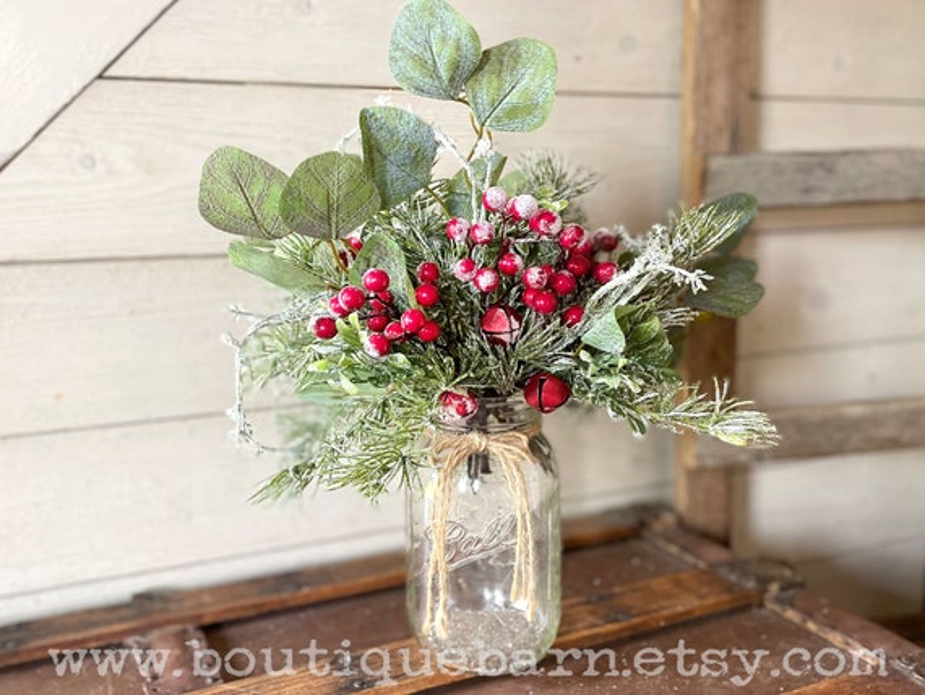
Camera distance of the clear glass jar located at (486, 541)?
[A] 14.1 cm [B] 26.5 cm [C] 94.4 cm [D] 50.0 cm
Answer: C
